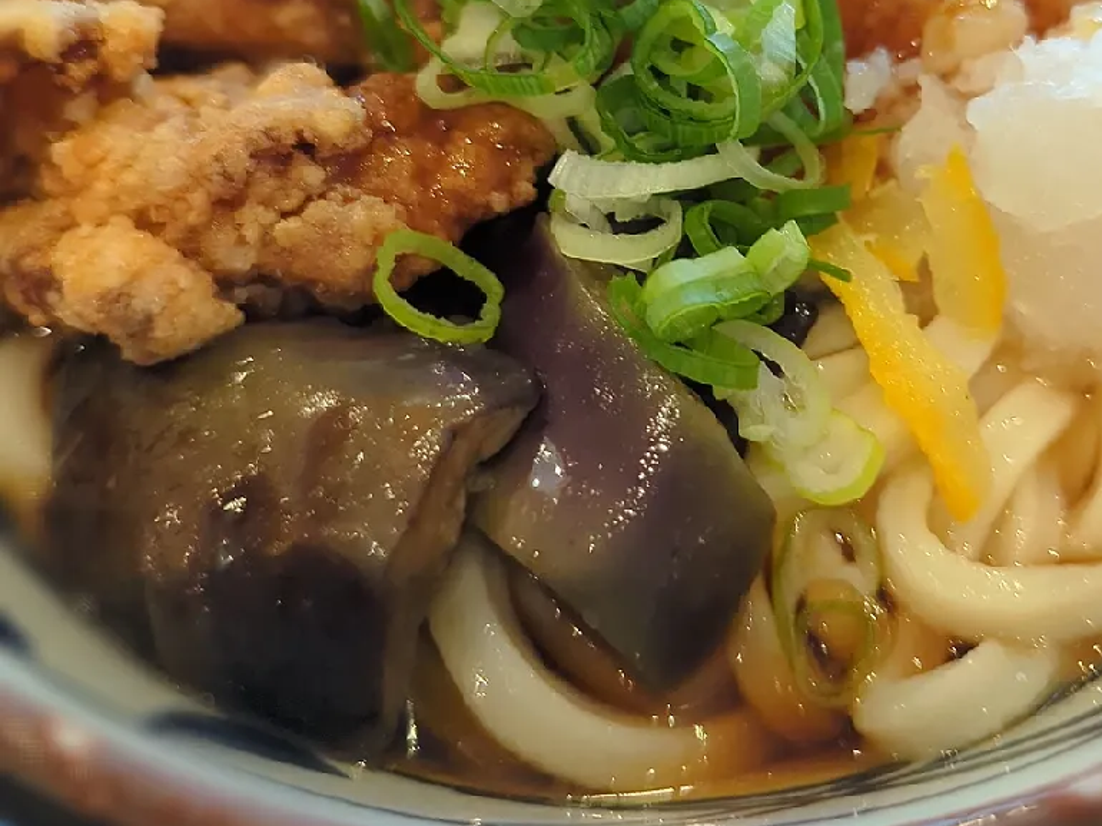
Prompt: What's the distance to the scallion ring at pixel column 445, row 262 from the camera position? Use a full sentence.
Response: The distance from the camera to the scallion ring at pixel column 445, row 262 is 24.1 cm.

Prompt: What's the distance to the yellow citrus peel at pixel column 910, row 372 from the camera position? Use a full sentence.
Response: The distance from the camera to the yellow citrus peel at pixel column 910, row 372 is 24.3 cm.

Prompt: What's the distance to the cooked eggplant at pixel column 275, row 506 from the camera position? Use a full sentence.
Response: The distance from the camera to the cooked eggplant at pixel column 275, row 506 is 22.3 cm.

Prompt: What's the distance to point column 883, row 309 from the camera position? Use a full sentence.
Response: The distance from the camera to point column 883, row 309 is 24.5 cm.

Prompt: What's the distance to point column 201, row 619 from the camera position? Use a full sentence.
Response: The distance from the camera to point column 201, row 619 is 22.0 cm.

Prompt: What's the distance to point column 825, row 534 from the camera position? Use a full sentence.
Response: The distance from the camera to point column 825, row 534 is 24.5 cm.

